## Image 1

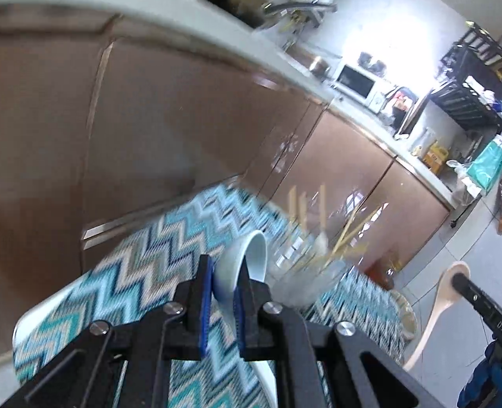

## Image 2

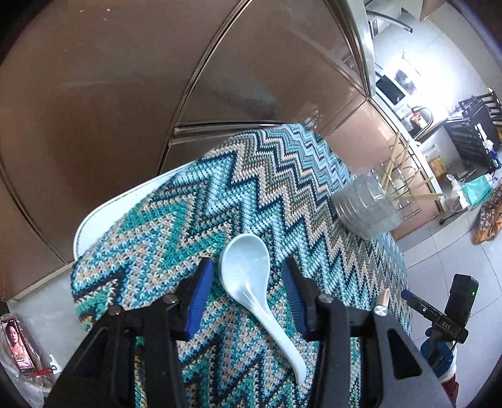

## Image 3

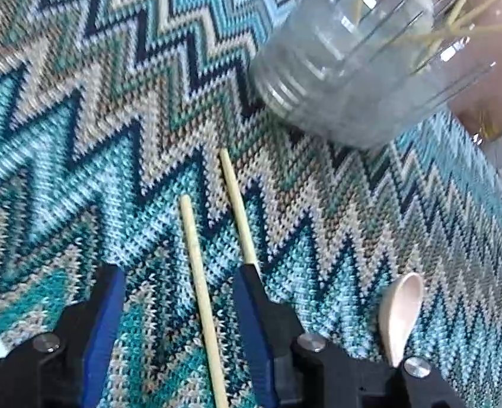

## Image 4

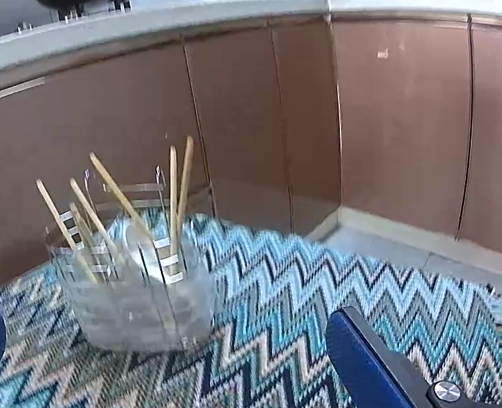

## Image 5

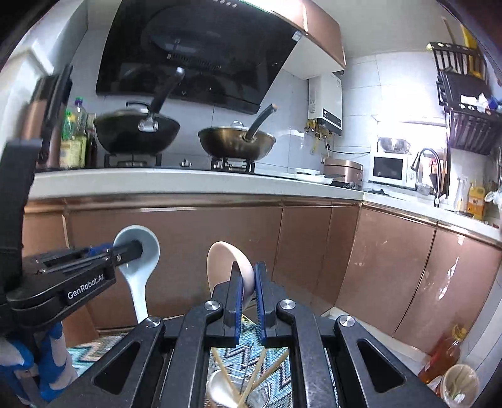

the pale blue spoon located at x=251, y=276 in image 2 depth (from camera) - 14 cm
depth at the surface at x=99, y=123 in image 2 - 15 cm
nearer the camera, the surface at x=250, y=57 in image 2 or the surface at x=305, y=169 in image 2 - The surface at x=250, y=57 in image 2
